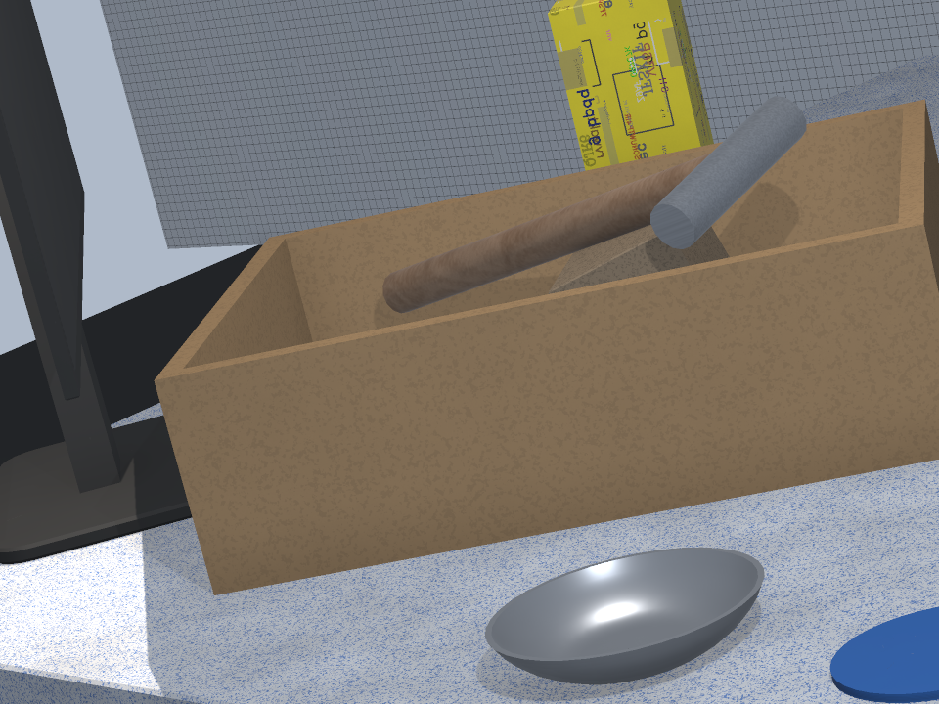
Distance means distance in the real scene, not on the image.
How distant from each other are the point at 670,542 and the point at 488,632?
17.2 cm

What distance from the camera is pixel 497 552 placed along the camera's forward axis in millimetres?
1620

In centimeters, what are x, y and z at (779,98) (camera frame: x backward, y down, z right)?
(-167.1, -13.3, 16.2)

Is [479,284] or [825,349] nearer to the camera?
[825,349]

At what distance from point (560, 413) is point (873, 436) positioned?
0.158m

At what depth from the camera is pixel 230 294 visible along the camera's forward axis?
5.883 ft

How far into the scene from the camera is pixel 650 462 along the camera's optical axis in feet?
5.294

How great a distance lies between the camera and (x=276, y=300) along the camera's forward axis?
185.9 centimetres

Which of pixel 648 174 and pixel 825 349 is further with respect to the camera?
pixel 648 174

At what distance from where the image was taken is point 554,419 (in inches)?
63.56

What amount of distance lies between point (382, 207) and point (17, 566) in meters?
5.040

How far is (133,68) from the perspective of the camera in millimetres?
7203

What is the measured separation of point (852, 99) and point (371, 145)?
4318 millimetres

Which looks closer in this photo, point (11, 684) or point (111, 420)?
point (11, 684)

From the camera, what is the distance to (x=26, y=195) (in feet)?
5.249

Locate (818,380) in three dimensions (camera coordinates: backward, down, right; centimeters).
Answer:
(-158.9, 1.4, 17.4)

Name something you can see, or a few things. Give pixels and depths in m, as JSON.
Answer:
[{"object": "monitor", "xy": [49, 225], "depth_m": 1.710}]

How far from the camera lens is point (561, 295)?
1600 mm
